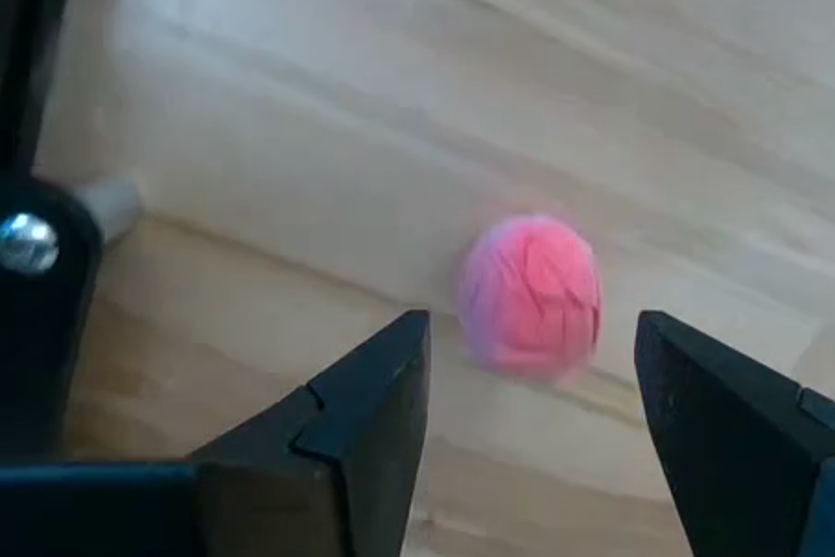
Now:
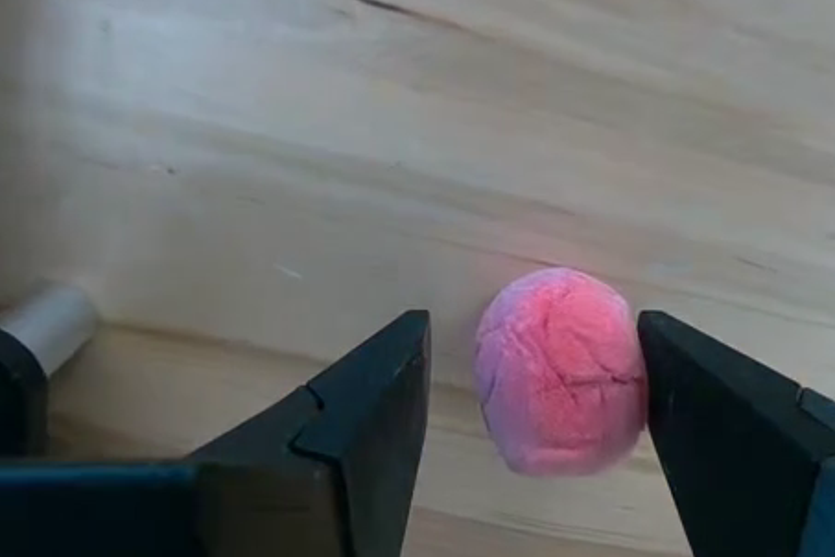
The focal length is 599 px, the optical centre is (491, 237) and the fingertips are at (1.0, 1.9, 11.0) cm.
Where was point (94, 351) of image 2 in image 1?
[134, 238]
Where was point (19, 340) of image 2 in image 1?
[87, 208]
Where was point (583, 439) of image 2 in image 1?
[545, 346]
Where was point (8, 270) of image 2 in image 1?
[69, 155]
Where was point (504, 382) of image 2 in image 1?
[485, 294]
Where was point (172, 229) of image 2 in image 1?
[218, 140]
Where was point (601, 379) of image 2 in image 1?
[565, 300]
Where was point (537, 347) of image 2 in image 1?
[517, 269]
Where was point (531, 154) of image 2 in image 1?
[529, 117]
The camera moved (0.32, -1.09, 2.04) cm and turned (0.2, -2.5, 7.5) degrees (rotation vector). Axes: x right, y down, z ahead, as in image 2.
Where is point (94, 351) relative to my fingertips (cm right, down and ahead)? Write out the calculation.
Match in image 1: (134, 238)
Lens distortion: small
Without the rotation = (134, 238) rotated by (-0.2, 2.5, -7.5) degrees = (172, 284)
Disparity in x = 172 - 94 = 78 px
Pixels from centre = 172 - 491 = -319 px
Depth = (focal length * move right - pixels from centre * move ahead) / disparity = (599 * 0.32 - (-319) * 2.04) / 78 = (191.68 - (-650.76)) / 78 = 842.44 / 78 = 10.8 cm
Right of the camera = (x - centre x) * depth / focal length = (94 - 491) * 10.8 / 599 = -7.2 cm
Down from the camera = (y - centre y) * depth / focal length = (351 - 237) * 10.8 / 599 = 2.1 cm
From the fingertips = (right, down, depth) - fingertips = (-7.2, 2.1, 10.8) - (1.0, 1.9, 11.0) = (-8.2, 0.2, -0.2) cm
Between the fingers? no
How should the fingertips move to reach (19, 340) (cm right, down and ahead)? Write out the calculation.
Match in image 1: (87, 208)
Lens distortion: small
Without the rotation = (87, 208) rotated by (-0.2, 2.5, -7.5) degrees = (124, 261)
Disparity in x = 124 - 19 = 105 px
Pixels from centre = 124 - 491 = -367 px
Depth = (focal length * move right - pixels from centre * move ahead) / disparity = (599 * 0.32 - (-367) * 2.04) / 105 = (191.68 - (-748.68)) / 105 = 940.36 / 105 = 9.0 cm
Right of the camera ≈ -7.2 cm
Down from the camera ≈ 1.6 cm
From the fingertips = (right, down, depth) - fingertips = (-7.2, 1.6, 9.0) - (1.0, 1.9, 11.0) = (-8.2, -0.3, -2.0) cm
Between the fingers? no
